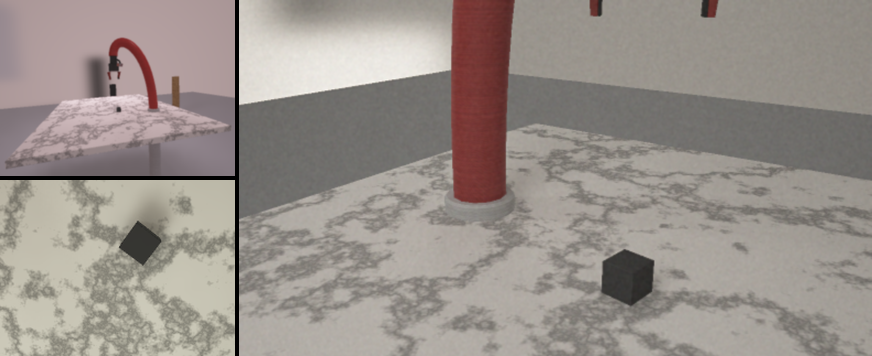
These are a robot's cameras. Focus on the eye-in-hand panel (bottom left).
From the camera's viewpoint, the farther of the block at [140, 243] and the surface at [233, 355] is the surface at [233, 355].
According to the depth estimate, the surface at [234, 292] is 0.346 m from the camera.
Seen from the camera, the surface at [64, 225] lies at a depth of 0.350 m.
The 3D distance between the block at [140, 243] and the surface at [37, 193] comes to 0.137 m.
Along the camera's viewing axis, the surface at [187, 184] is 0.324 m out.
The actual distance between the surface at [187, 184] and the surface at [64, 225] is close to 0.154 m.
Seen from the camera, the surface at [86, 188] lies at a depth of 0.337 m.
